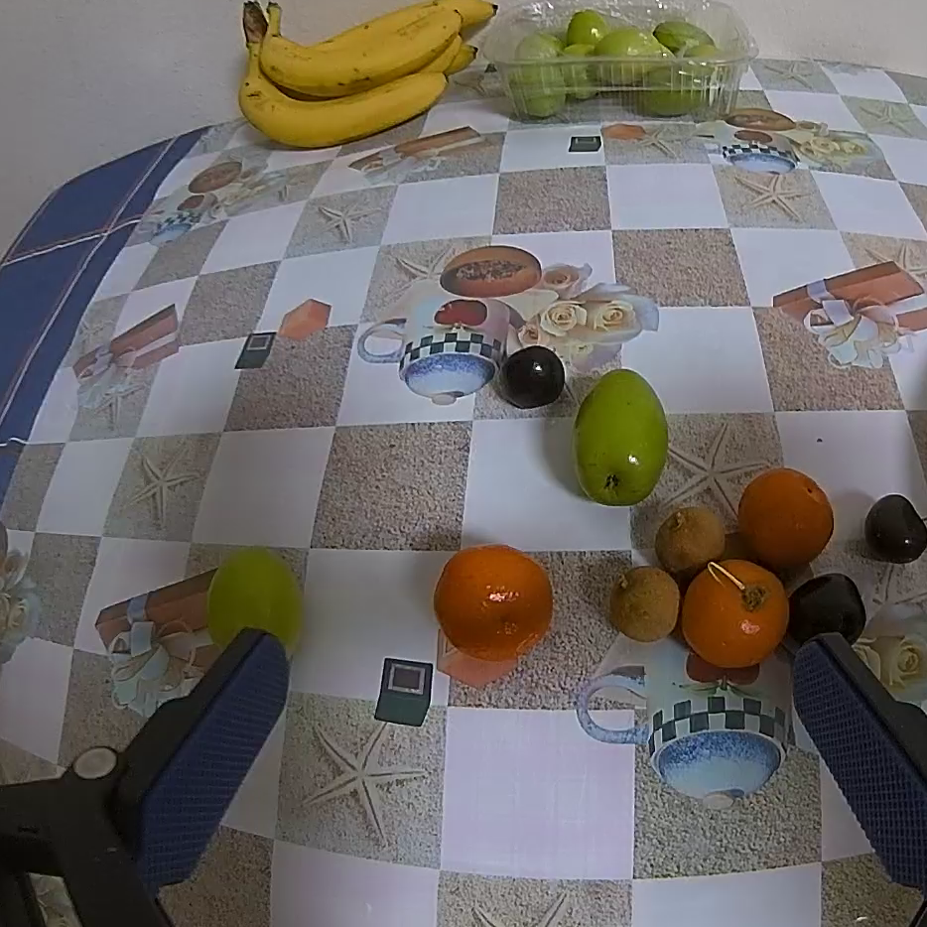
1. Would you say the large green fruit at 620,425 is wider than 20 mm? Reply YES or NO.
YES
2. How far is the orange at 493,591 to the large green fruit at 620,425, in mm? Just the number.
76
3. I want to know how far the large green fruit at 620,425 is from the camera. Answer in mm. Just the number.
222
4. Does a 63 mm opening suffice to grasp the orange at 493,591 across its width? Reply YES or NO.
YES
5. Across, is the dark cherry at 532,376 bigger than 44 mm? Reply YES or NO.
NO
